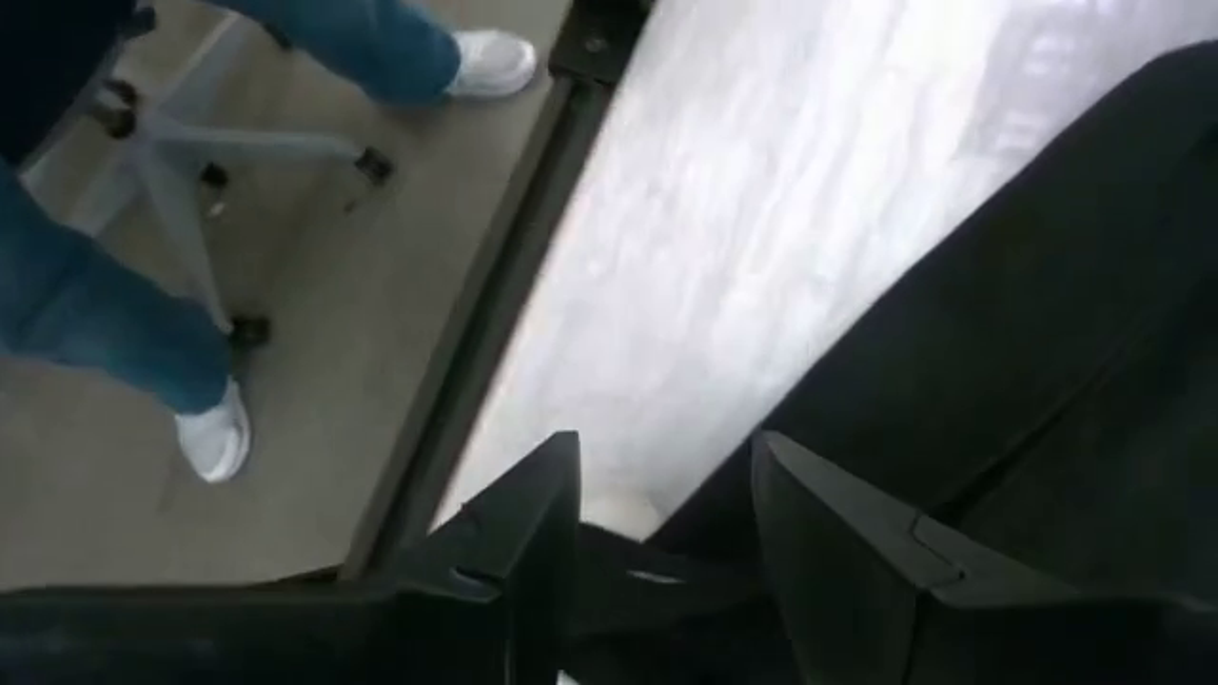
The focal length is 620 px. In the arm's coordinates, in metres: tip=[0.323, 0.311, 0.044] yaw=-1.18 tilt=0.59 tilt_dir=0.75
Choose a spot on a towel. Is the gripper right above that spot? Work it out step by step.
Towel: at (1028, 343)
Where the gripper would land: (692, 454)
Offset right in the picture ≈ 0.074 m
Offset up in the picture ≈ 0.024 m
Picture right, in the arm's axes = (cos(yaw), sin(yaw)) = (cos(-1.18), sin(-1.18)) = (0.381, -0.925)
Picture up, in the arm's axes = (-sin(yaw), cos(yaw)) = (0.925, 0.381)
Move = offset right × picture right + offset up × picture up = 0.074 × (0.381, -0.925) + 0.024 × (0.925, 0.381) = (0.050, -0.059) m
Goal = tip + move = (0.323, 0.311) + (0.050, -0.059) = (0.373, 0.252) m
Length of the move = √(0.050² + (-0.059)²) = 0.077 m
Lined up (within 0.02 m)? 0.077 ≥ 0.02, so no
